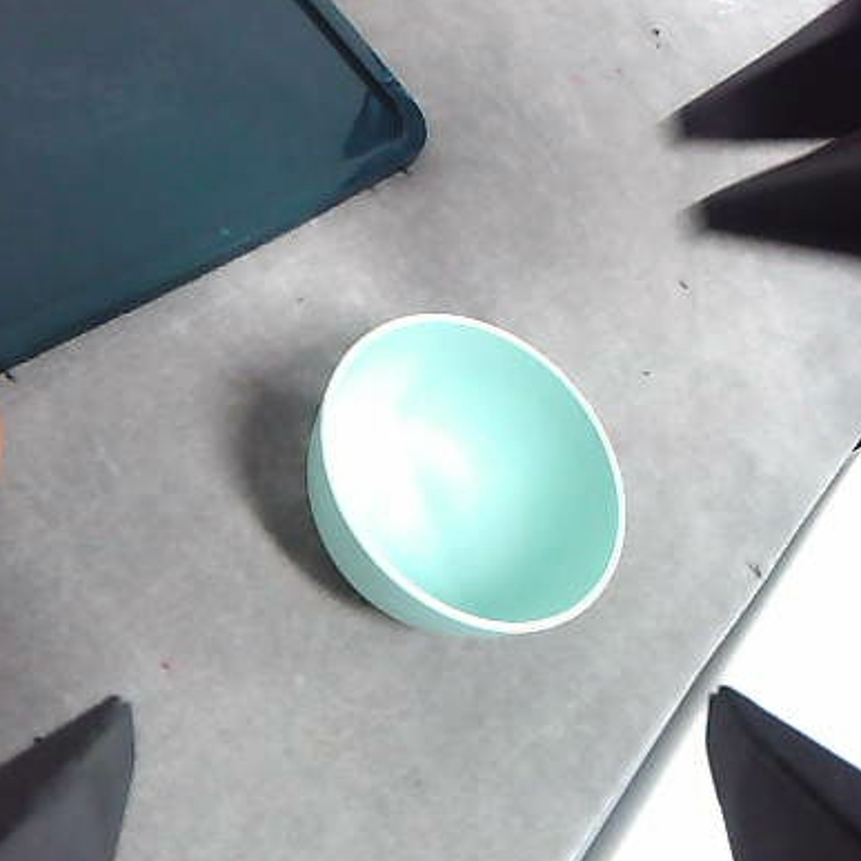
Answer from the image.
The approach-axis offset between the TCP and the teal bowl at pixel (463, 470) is 0.28m.
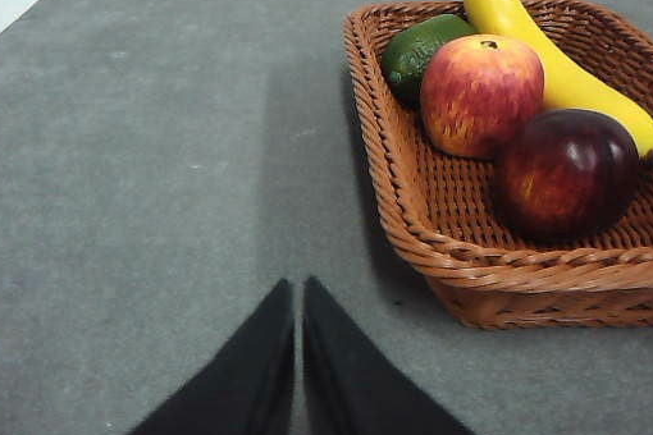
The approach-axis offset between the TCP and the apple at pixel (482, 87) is 0.21m.
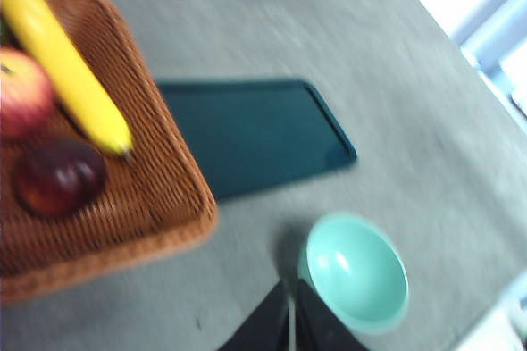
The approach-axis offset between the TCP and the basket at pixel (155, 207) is 0.24m.
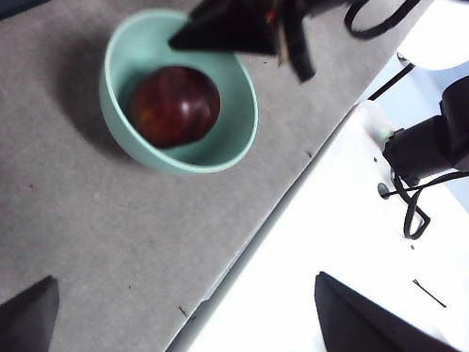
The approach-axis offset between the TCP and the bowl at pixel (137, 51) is 0.23m.
